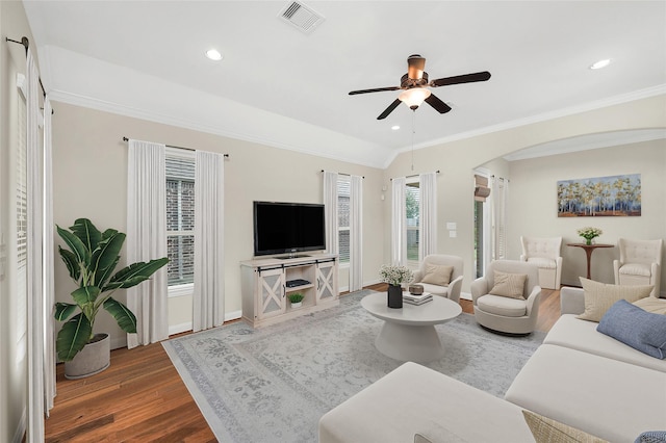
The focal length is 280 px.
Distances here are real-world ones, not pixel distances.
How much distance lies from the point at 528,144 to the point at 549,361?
343 cm

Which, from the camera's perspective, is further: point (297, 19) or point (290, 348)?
point (290, 348)

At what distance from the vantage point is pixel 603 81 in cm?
306

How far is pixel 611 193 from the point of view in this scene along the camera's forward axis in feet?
18.0

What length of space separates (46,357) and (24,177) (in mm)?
1326

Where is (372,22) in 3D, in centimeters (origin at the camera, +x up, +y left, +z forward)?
(155, -30, 215)

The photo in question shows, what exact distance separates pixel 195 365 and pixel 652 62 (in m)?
5.37

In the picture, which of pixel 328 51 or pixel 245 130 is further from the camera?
pixel 245 130

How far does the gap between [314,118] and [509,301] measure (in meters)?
3.60

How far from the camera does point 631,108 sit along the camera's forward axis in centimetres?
334

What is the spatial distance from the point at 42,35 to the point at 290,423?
3653mm

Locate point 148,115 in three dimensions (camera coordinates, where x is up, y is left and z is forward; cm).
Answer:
(125, 218, 327)

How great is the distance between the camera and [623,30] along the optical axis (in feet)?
7.40

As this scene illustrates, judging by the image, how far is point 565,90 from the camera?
327cm

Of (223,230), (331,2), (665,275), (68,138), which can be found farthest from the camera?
(665,275)

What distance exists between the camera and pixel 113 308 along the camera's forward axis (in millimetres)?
2578

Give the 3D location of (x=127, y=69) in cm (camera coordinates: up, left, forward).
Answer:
(155, 209, 282)

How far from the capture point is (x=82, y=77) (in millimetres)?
2746

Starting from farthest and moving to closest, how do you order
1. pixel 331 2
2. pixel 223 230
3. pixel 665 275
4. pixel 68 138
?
pixel 665 275 → pixel 223 230 → pixel 68 138 → pixel 331 2

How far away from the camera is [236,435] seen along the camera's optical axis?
1837 mm

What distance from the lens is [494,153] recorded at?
4484 millimetres

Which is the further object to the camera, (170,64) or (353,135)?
(353,135)

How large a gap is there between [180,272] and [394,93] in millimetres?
3550
